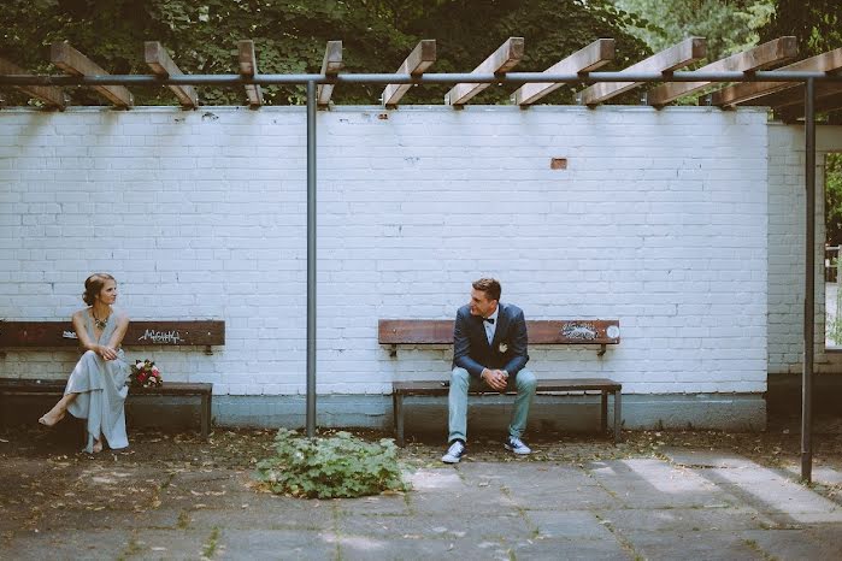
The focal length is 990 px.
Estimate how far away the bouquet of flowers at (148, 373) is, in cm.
748.4
